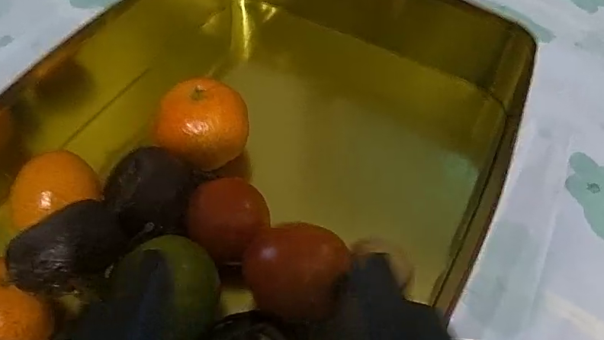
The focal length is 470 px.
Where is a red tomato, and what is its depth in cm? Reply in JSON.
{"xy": [296, 265], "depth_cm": 14.1}
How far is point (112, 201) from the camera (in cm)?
16.2
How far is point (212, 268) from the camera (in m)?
0.14
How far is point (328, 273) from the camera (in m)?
0.14
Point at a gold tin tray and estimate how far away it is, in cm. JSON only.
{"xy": [384, 93], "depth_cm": 23.0}
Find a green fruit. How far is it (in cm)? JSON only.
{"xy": [190, 310], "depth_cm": 13.6}
